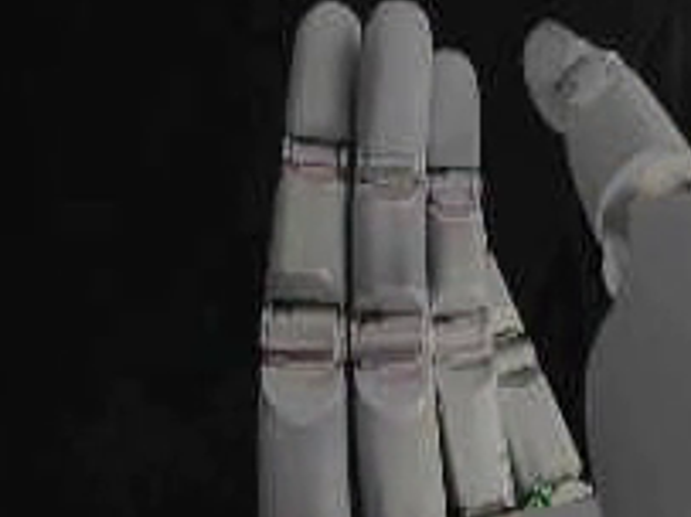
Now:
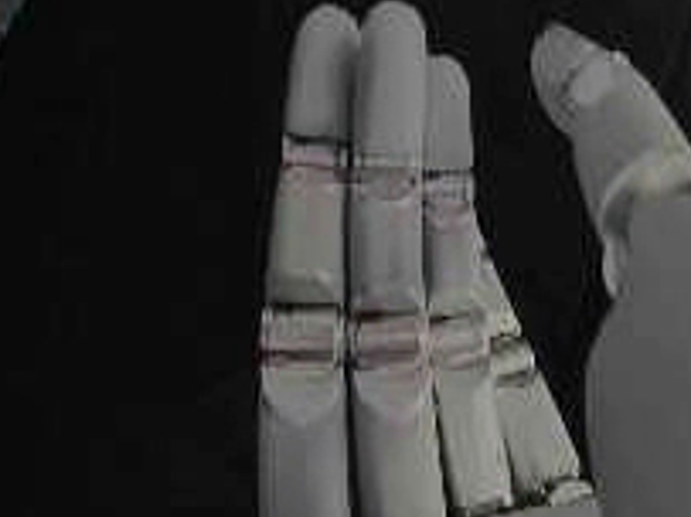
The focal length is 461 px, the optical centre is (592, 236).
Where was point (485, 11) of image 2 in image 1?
out of view
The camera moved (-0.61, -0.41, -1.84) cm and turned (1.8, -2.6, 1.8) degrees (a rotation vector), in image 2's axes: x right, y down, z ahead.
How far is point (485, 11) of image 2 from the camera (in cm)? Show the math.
Same point in image 1: out of view, so can't triangulate
Depth by eye: about 62.2 cm
